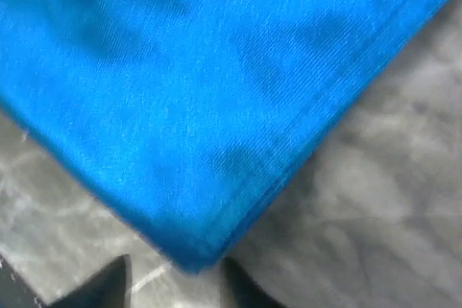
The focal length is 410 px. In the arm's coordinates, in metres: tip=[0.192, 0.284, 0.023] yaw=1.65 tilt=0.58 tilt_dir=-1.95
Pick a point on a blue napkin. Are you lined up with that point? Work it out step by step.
Blue napkin: pixel (181, 88)
Where the gripper would land: (176, 263)
Error right in the image ≈ 0.003 m
Error up in the image ≈ 0.065 m
Image right, in the arm's axes = (cos(yaw), sin(yaw)) = (cos(1.65), sin(1.65)) = (-0.079, 0.997)
Image up, in the arm's axes = (-sin(yaw), cos(yaw)) = (-0.997, -0.079)
Move = error right × image right + error up × image up = 0.003 × (-0.079, 0.997) + 0.065 × (-0.997, -0.079) = (-0.065, -0.002) m
Goal = tip + move = (0.192, 0.284) + (-0.065, -0.002) = (0.127, 0.282) m
Length of the move = √((-0.065)² + (-0.002)²) = 0.065 m
Lined up (within 0.02 m)? 0.065 ≥ 0.02, so no
